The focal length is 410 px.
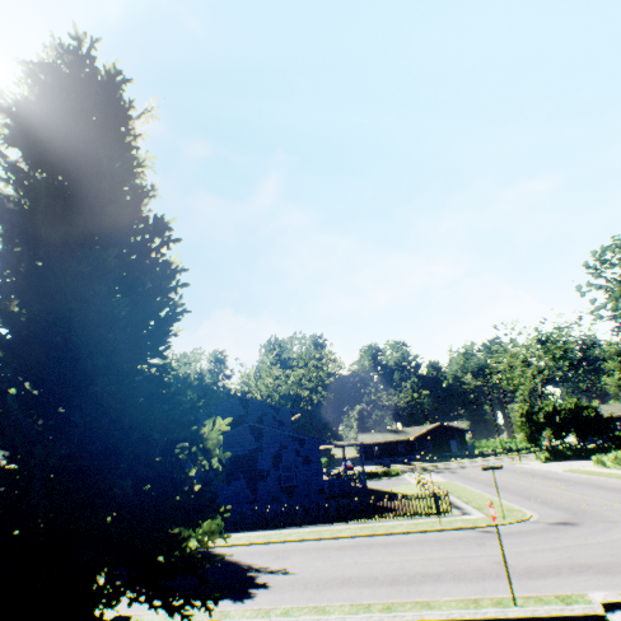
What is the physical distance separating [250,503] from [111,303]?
23.9m

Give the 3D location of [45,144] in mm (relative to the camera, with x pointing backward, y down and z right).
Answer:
(-8909, -3711, -6007)

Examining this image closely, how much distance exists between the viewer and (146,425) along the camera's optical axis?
8.65m

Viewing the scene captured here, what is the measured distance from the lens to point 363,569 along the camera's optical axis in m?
13.9

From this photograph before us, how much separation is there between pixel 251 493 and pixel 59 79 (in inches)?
1026

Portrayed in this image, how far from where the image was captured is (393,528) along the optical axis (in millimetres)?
19641

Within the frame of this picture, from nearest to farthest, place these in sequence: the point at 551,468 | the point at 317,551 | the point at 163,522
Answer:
the point at 163,522 → the point at 317,551 → the point at 551,468

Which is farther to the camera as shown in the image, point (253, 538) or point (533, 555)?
point (253, 538)

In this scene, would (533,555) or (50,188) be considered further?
(533,555)

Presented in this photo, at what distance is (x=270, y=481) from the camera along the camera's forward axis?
28554 millimetres

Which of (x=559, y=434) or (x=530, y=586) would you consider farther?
(x=559, y=434)

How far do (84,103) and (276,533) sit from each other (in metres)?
20.7

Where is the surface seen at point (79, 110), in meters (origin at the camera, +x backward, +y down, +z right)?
(-10.50, -5.22, -6.10)

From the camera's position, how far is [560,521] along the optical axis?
60.7 ft

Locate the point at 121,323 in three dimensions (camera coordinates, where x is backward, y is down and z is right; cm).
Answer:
(-934, 34, -454)

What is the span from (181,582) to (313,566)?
4.94 m

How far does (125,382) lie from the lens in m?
9.20

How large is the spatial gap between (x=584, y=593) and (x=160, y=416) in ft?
36.4

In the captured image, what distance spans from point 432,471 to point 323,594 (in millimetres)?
45004

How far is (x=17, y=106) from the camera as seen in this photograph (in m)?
8.96

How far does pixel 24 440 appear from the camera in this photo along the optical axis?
7.10 m

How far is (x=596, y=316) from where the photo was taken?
26.1m

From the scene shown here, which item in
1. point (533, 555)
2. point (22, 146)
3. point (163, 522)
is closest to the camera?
point (163, 522)
